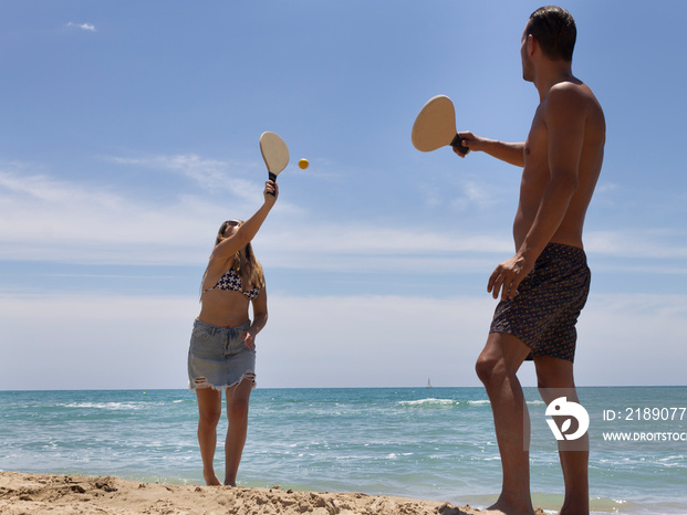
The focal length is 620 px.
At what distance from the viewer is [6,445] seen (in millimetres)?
9369

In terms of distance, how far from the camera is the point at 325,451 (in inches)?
346

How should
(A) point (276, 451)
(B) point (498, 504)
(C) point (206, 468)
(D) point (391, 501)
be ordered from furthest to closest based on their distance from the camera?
1. (A) point (276, 451)
2. (C) point (206, 468)
3. (D) point (391, 501)
4. (B) point (498, 504)

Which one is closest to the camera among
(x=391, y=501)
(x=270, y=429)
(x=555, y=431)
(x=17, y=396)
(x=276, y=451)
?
(x=555, y=431)

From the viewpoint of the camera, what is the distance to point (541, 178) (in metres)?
2.36

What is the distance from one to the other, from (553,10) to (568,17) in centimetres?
6

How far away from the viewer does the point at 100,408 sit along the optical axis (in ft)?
78.2

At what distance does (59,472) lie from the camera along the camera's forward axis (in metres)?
6.63

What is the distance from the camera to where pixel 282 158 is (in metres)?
4.08

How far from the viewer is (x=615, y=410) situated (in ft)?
75.2

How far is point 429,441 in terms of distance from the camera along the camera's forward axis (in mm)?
9942

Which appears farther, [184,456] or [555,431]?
[184,456]

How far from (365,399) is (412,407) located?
12.1m

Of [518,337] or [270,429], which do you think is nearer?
[518,337]

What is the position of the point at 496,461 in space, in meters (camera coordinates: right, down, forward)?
(1.86, 2.48, 7.54)

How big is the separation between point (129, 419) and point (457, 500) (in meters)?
13.3

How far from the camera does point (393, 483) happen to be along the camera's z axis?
240 inches

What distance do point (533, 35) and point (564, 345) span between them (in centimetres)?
122

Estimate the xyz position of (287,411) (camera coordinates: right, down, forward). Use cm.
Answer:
(-187, 513, 2067)

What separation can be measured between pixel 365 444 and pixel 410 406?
55.6 feet

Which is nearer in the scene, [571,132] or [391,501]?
[571,132]

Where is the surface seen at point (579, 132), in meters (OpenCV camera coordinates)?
(0.84, -0.45, 2.21)

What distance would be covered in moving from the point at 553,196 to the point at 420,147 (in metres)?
1.03
